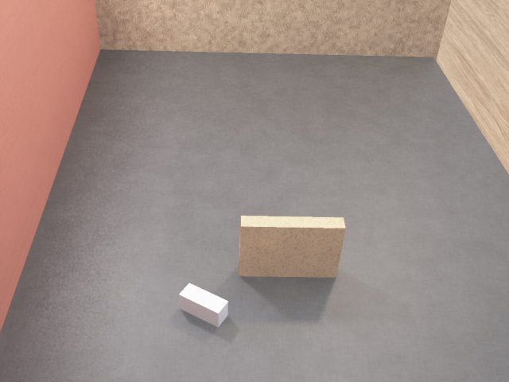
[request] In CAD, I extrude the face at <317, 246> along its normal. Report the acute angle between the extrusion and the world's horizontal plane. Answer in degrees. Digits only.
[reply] 0
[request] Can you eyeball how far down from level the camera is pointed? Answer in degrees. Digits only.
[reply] 38
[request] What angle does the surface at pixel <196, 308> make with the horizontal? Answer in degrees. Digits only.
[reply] 90
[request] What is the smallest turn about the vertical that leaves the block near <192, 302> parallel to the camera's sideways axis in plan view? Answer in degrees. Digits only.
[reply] 29
